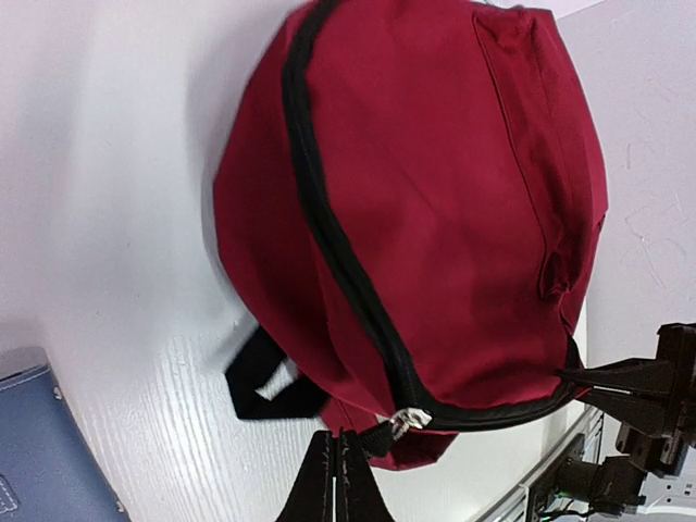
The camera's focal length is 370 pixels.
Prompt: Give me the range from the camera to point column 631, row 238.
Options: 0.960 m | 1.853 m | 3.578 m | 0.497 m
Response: 0.497 m

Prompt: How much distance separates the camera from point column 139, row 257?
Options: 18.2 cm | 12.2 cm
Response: 18.2 cm

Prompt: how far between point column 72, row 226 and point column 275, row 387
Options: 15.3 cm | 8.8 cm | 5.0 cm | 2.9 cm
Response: 15.3 cm

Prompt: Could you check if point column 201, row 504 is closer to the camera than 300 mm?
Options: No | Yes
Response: Yes

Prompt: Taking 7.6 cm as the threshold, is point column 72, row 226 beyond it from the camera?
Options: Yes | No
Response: Yes

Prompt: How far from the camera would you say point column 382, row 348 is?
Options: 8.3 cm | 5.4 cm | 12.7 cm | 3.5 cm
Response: 12.7 cm

